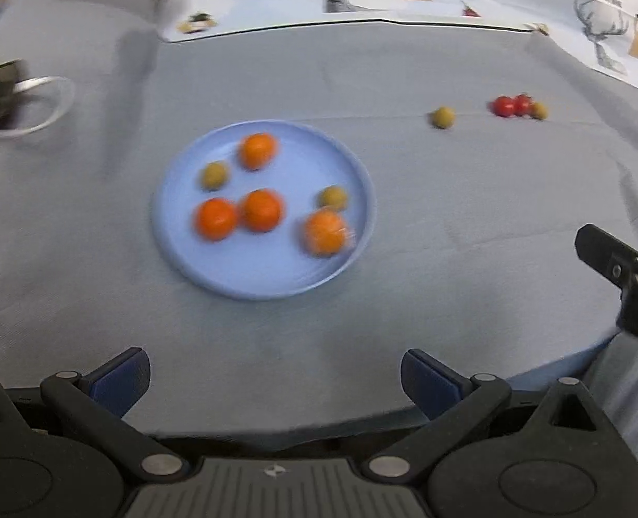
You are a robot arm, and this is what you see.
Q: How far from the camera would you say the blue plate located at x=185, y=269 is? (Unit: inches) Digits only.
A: 12.3
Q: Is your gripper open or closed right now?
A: The gripper is open.
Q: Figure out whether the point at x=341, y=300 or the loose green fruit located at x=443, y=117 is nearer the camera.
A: point at x=341, y=300
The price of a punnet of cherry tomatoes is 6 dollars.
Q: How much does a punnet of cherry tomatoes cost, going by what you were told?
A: A punnet of cherry tomatoes costs 6 dollars.
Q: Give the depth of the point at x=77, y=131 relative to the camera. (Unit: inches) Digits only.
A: 11.2
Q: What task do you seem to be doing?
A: Sorting small fruits on a table
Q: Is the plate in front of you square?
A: No, it's round.
